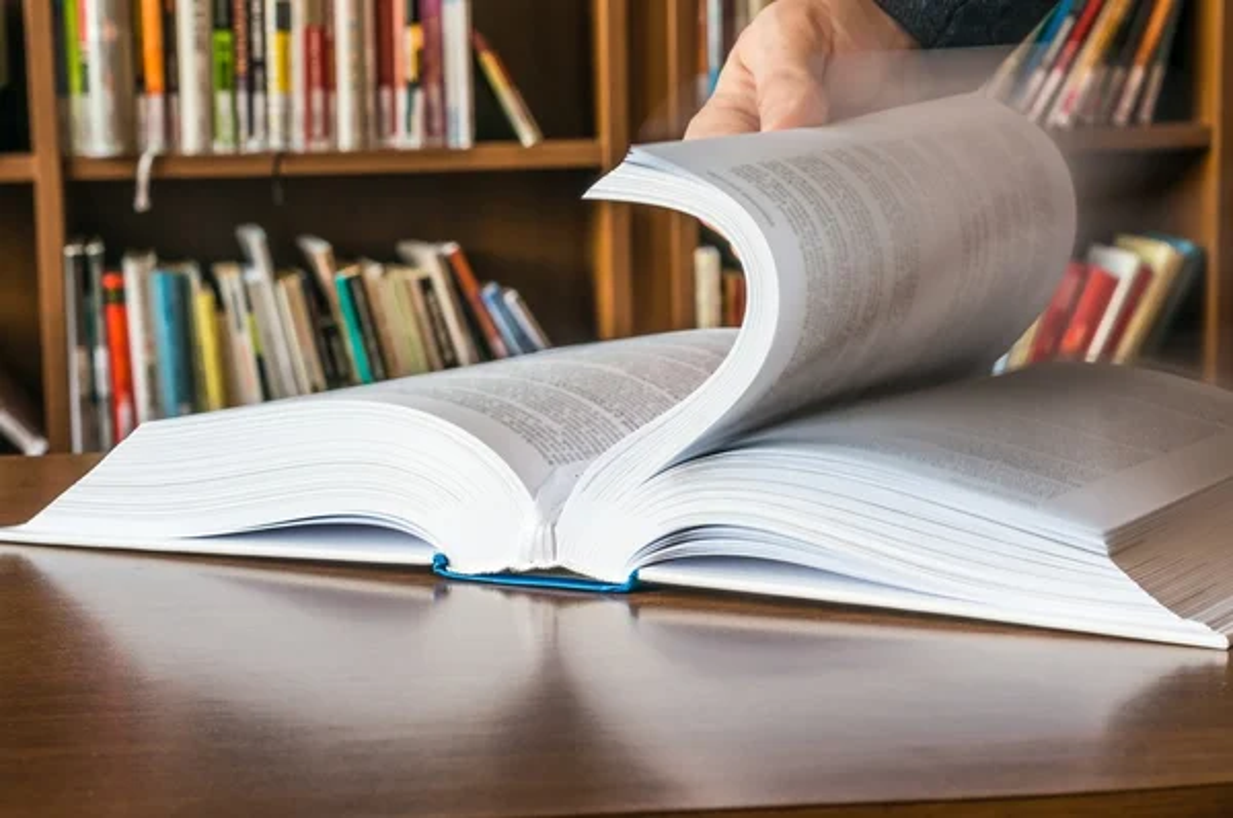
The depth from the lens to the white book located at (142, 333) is 3.32 m.
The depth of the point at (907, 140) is 1.91 m.
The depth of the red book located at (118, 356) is 3.33 m.
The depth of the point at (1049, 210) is 2.00 m.
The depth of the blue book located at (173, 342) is 3.33 m.
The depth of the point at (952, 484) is 1.78 m.
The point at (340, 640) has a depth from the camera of 1.75 m.
